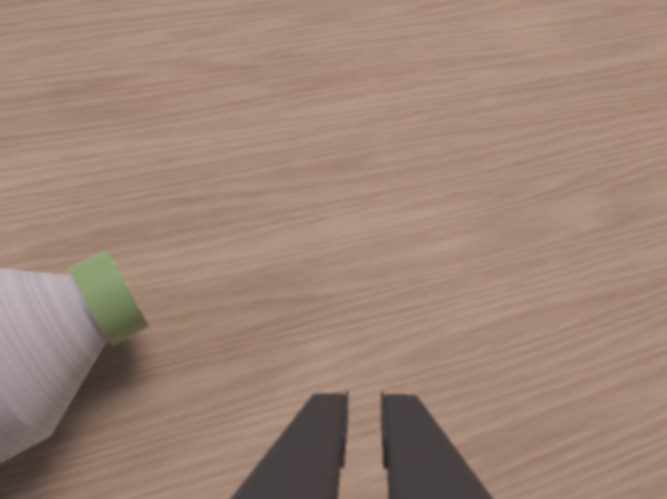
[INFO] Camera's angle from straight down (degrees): 29 degrees
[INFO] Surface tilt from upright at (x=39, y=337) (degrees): 44 degrees
